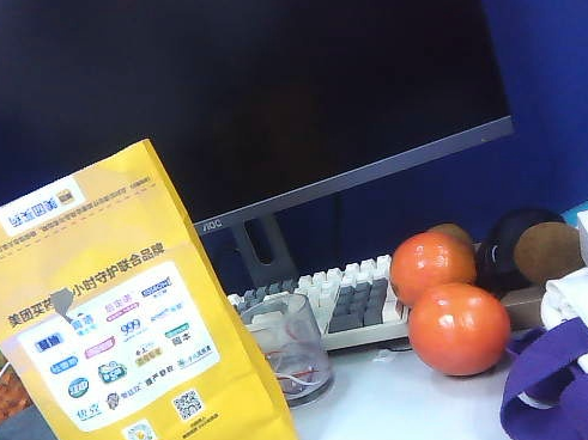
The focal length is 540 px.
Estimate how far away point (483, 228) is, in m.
0.65
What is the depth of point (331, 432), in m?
0.46
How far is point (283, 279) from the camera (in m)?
0.72
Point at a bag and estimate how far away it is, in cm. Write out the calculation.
Location: (119, 359)
Endpoints: (33, 398), (224, 295)
Span in pixels = sqrt((224 - 33)**2 + (398 - 295)**2) = 217 px
Real span ~ 15.3 cm
Depth = focal length * real span / span in pixels = 540 * 15.3 / 217 = 38.1 cm
